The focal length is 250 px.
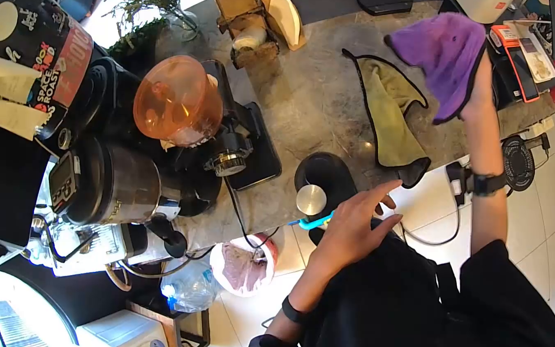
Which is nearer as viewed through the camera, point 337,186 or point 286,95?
point 337,186

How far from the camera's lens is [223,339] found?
1583 mm

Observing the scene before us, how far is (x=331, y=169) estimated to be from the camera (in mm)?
560

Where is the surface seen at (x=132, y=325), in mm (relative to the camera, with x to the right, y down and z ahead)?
(-778, 786, 975)

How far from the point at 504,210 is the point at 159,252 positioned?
31.66 inches

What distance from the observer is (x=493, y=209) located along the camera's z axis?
27.4 cm

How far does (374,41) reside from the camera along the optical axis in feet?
1.935

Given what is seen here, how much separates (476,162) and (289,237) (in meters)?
1.322

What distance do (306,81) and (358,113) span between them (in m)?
0.157

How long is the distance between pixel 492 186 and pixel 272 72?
0.570 m

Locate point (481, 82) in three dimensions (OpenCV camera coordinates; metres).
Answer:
(0.271, -0.122, 0.240)

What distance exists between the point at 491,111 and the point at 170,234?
581 mm

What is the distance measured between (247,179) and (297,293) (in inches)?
12.32

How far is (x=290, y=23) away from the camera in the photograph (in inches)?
23.16

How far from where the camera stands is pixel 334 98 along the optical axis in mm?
589

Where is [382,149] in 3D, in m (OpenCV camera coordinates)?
(0.236, -0.053, 0.535)

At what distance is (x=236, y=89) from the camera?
652 millimetres

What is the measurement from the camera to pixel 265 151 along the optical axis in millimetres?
587

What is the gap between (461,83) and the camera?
265 mm
